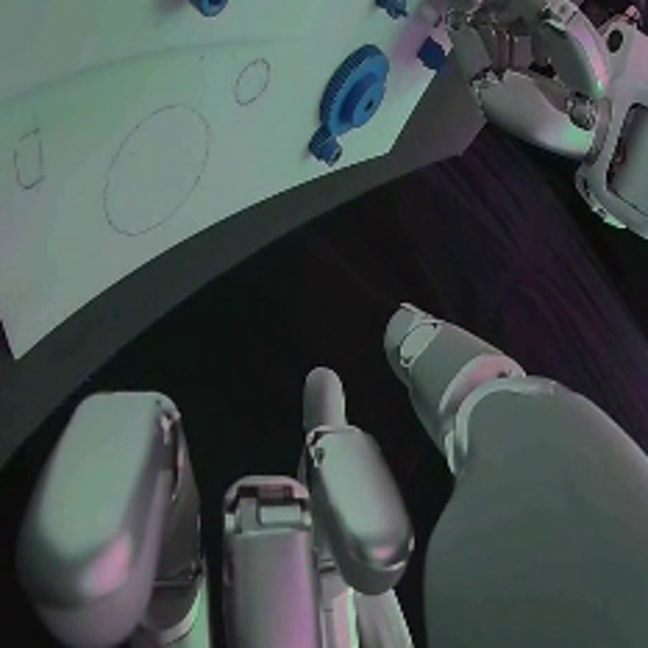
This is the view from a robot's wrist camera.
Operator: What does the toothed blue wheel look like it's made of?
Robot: Plastic, it seems
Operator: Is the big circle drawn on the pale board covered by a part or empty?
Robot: The big drawn circle is empty, with nothing sitting on it.
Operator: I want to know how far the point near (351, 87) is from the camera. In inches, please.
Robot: Approximately 10 inches.
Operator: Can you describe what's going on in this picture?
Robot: A grey robotic hand fills the lower part of the view, with its fingers over a dark area. Beyond it is a pale board with drawn outlines and several blue parts, including a toothed gear. Another robotic hand is visible at the upper right.
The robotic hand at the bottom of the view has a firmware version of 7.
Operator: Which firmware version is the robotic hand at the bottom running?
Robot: Version 7
